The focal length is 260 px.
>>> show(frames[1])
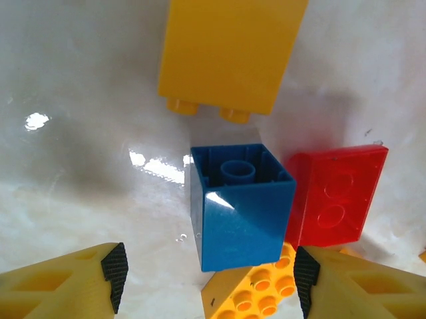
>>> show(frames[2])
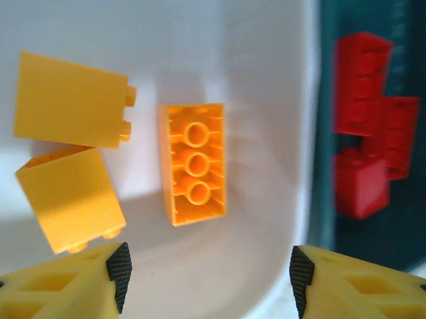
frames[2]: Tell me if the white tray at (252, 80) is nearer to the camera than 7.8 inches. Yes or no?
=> yes
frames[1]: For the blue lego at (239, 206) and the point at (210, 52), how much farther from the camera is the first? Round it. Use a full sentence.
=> Taking the point at (210, 52) as the reference, the blue lego at (239, 206) is farther away by 1 inch.
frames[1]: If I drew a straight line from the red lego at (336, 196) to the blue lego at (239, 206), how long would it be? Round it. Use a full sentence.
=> Between the red lego at (336, 196) and the blue lego at (239, 206), the distance is 2 inches.
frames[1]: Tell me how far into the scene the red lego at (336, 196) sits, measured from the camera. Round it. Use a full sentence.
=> Relative to the camera, the red lego at (336, 196) sits at a depth of 4 inches.
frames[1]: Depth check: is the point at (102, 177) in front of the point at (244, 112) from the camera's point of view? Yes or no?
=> no
